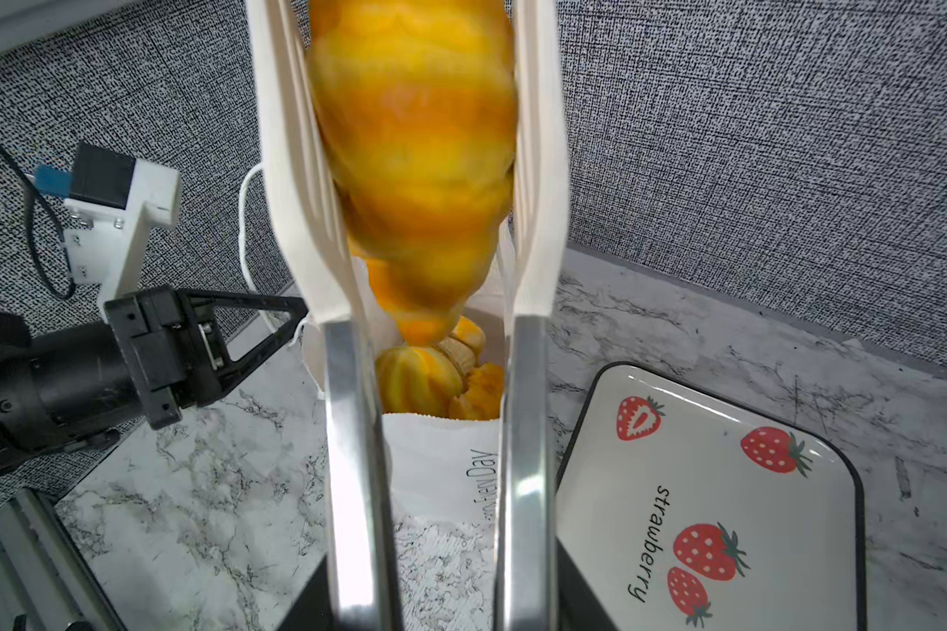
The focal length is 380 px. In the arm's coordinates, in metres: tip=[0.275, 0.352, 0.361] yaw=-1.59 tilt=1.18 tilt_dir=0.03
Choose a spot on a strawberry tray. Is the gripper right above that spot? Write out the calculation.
Strawberry tray: at (702, 441)
Spot straight below the gripper: (492, 628)
Offset right in the picture ≈ 0.253 m
Offset up in the picture ≈ 0.154 m
Picture right, in the arm's axes = (cos(yaw), sin(yaw)) = (cos(-1.59), sin(-1.59)) = (-0.019, -1.000)
Picture up, in the arm's axes = (-sin(yaw), cos(yaw)) = (1.000, -0.019)
Move = offset right × picture right + offset up × picture up = 0.253 × (-0.019, -1.000) + 0.154 × (1.000, -0.019) = (0.149, -0.256) m
Target = tip + move = (0.275, 0.352) + (0.149, -0.256) = (0.424, 0.096) m
Length of the move = √(0.149² + (-0.256)²) = 0.296 m
Lined up (within 0.02 m)? 0.296 ≥ 0.02, so no
